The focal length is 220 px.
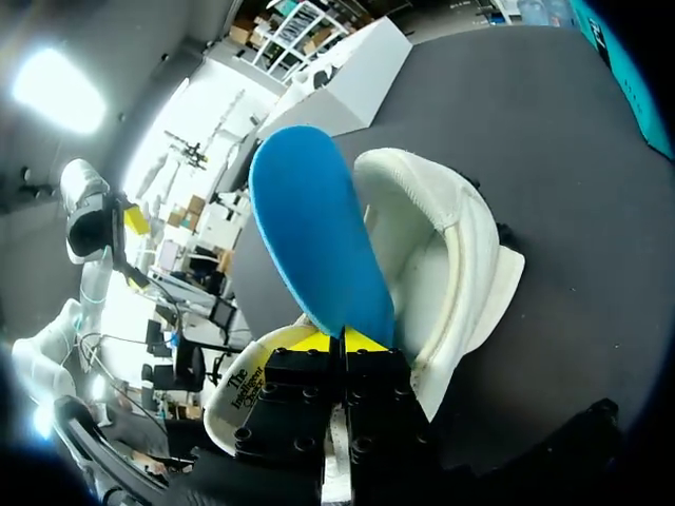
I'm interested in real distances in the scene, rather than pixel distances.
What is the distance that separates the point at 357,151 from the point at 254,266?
0.31 meters

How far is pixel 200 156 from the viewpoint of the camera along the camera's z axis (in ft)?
3.99

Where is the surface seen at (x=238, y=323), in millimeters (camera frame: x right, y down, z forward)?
(-810, 601, 1602)

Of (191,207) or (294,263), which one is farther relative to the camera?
(191,207)

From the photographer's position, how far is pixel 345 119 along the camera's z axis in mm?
326

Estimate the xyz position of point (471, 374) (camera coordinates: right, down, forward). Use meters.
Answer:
(0.094, 0.090, 0.119)

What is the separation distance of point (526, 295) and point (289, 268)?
0.15 metres

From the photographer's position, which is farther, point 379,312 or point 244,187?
point 244,187

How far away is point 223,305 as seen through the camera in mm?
1605

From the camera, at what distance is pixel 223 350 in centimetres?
153.2

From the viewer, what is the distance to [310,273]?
0.331 feet

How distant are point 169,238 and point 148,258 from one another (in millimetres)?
2559

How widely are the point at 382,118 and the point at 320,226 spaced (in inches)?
11.24

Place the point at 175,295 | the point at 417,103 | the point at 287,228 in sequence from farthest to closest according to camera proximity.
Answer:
the point at 175,295
the point at 417,103
the point at 287,228

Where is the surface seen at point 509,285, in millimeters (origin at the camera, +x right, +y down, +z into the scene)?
(117, 25, 119)

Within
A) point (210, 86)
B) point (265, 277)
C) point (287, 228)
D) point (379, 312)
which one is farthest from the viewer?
point (210, 86)

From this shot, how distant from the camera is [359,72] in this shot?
0.28 m

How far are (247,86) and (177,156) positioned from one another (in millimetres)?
3723

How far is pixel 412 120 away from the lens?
25.2 cm

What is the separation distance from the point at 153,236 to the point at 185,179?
100.36 inches

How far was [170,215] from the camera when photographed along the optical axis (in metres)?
2.99

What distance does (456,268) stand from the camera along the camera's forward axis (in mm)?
91

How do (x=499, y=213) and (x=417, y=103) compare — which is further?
(x=417, y=103)
